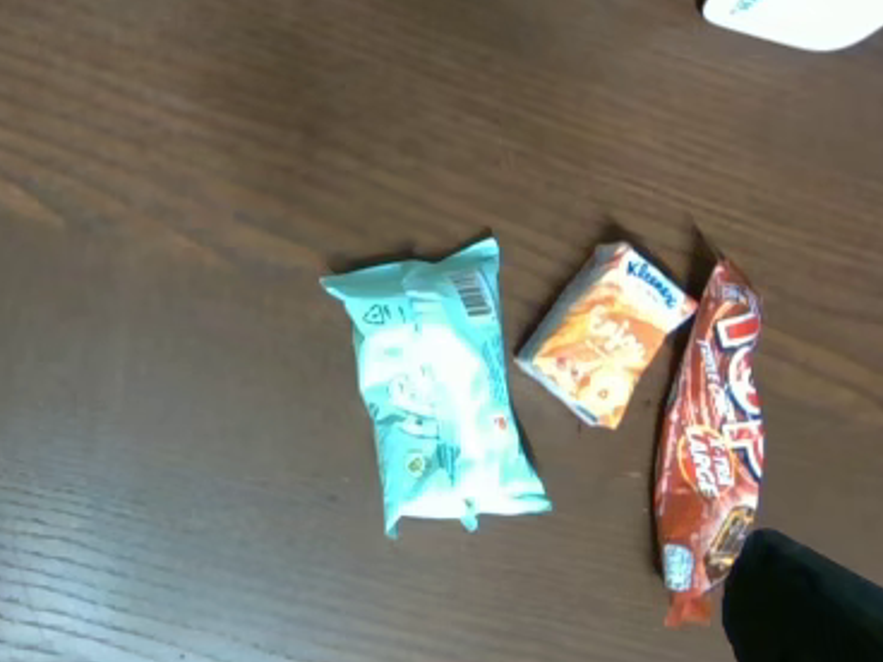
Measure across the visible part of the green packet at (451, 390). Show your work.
True size ≈ 6.3 cm
Edges: (368, 411), (505, 377)
Apparent size = √((505 − 368)² + (411 − 377)²) = 141 px
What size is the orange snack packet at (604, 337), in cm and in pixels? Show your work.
True size ≈ 7.2 cm
Edges: (562, 396), (653, 270)
Apparent size = √((653 − 562)² + (396 − 270)²) = 155 px
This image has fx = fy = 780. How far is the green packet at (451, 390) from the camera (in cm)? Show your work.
Distance = focal length × true size / apparent size = 780 × 6.3 / 141 = 34.9 cm
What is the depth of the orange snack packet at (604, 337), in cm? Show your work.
Distance = focal length × true size / apparent size = 780 × 7.2 / 155 = 36.2 cm
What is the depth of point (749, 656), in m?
0.09
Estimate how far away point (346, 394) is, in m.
0.36
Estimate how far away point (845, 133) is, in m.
0.42
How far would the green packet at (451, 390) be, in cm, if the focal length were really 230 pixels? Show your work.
Distance = focal length × true size / apparent size = 230 × 6.3 / 141 = 10.3 cm
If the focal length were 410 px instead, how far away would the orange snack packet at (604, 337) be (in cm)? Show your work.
Distance = focal length × true size / apparent size = 410 × 7.2 / 155 = 19.0 cm
